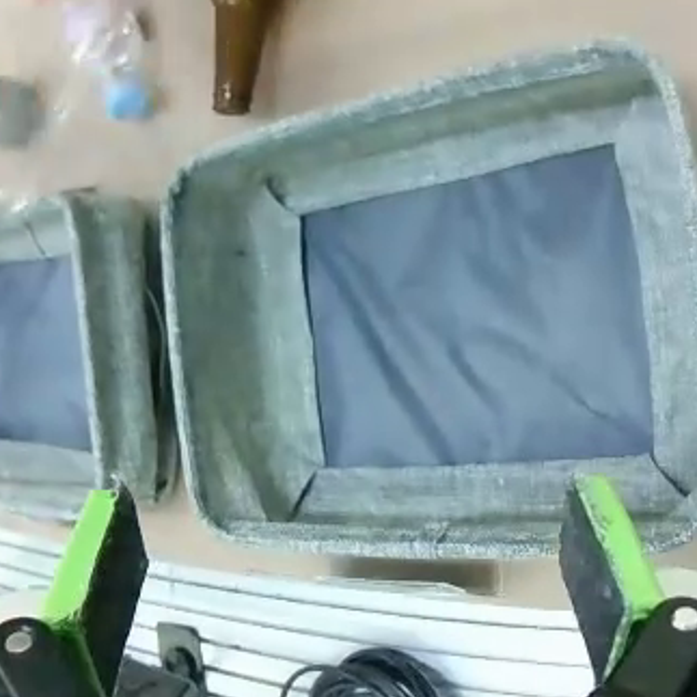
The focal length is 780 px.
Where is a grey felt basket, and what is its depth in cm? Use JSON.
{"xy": [443, 288], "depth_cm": 43.8}
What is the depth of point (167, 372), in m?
0.533
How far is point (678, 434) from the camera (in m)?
0.354
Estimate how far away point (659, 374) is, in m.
0.366
